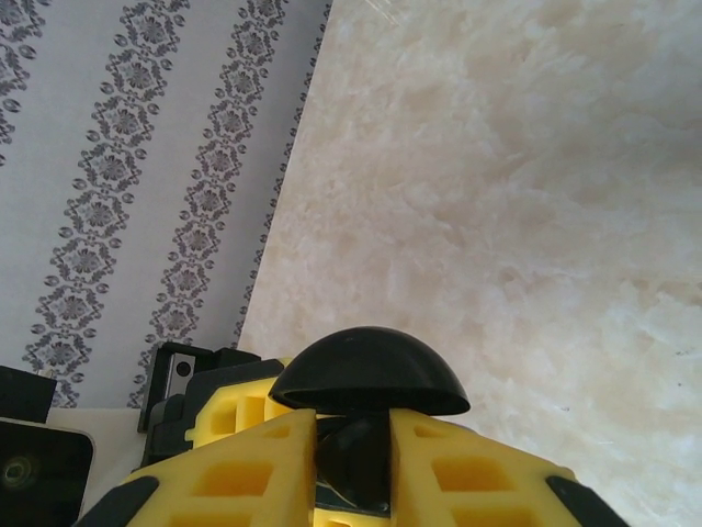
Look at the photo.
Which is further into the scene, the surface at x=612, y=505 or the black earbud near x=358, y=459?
It's the surface at x=612, y=505.
